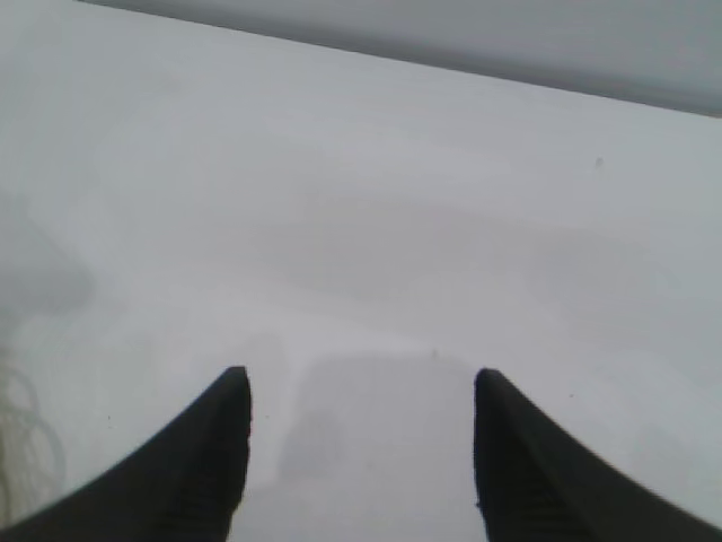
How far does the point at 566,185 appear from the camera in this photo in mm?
277

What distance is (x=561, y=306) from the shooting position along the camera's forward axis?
0.823 ft

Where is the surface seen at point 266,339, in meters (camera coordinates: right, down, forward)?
(-0.042, 0.034, 0.246)

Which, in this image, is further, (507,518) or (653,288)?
(653,288)

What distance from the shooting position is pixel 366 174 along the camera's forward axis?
28.3 centimetres

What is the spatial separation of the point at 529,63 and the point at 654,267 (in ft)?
0.550

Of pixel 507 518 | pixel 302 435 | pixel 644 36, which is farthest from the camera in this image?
pixel 644 36

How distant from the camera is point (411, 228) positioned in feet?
0.879

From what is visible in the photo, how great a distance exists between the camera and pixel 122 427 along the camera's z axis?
23.8 cm

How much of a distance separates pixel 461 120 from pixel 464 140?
0.045 ft

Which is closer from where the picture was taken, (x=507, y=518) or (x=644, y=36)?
(x=507, y=518)

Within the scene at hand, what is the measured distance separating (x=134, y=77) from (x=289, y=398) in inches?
8.11

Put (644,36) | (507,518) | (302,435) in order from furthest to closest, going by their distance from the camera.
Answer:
(644,36) → (302,435) → (507,518)

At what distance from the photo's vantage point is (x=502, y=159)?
0.285 metres

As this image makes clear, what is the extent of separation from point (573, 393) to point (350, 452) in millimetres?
93

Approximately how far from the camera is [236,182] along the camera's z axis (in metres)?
0.281

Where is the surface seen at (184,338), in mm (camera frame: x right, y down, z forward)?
(-77, 34, 249)

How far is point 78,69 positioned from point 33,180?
0.081 meters

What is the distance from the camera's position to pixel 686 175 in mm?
276

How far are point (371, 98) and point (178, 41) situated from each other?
0.407 feet

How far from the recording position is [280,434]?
232 millimetres

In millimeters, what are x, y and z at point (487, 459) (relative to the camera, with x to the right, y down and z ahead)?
(23, 38, 110)
